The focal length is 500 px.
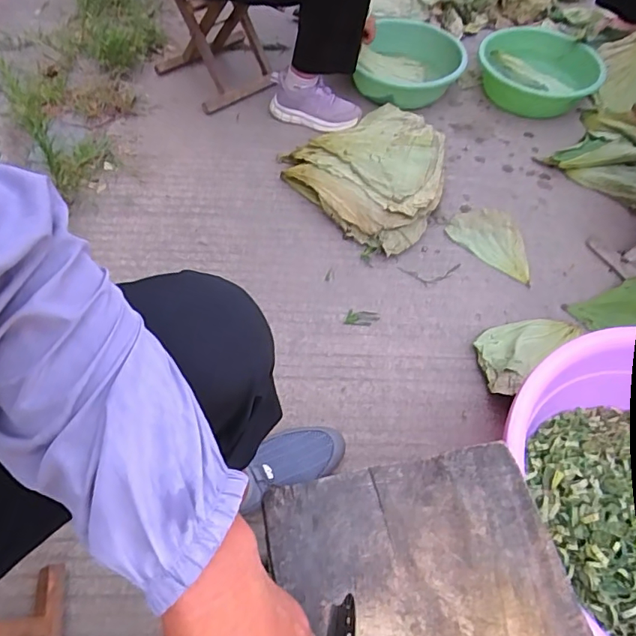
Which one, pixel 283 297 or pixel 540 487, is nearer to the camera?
pixel 540 487

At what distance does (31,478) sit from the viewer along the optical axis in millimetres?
296

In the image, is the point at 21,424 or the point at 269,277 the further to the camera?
the point at 269,277

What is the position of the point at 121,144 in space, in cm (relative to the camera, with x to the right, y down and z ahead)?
(-50.3, -44.4, 128.7)

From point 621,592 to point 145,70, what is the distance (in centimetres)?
163.4

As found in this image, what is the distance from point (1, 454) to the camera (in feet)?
0.978

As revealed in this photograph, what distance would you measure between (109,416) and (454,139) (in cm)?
128.3

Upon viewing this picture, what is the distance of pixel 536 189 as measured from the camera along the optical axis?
4.108ft

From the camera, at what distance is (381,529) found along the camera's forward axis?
1.699ft

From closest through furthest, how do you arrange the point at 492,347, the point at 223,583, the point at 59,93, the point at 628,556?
the point at 223,583
the point at 628,556
the point at 492,347
the point at 59,93

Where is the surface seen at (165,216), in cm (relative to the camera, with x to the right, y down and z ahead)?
(-34.4, -22.9, 113.3)

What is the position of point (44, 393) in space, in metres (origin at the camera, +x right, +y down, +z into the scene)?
(-0.148, 0.041, 0.272)

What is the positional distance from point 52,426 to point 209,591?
124 millimetres

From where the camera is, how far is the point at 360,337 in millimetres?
980

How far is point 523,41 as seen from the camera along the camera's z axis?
4.818 feet

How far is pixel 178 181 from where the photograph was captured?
1197 mm

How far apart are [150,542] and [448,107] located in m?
1.469

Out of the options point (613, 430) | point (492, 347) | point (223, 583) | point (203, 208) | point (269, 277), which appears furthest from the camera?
point (203, 208)

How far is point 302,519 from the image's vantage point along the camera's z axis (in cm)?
51.6

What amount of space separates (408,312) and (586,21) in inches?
54.06

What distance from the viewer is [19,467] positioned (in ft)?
0.968

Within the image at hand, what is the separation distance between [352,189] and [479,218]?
0.301 m

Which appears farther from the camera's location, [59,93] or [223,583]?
[59,93]
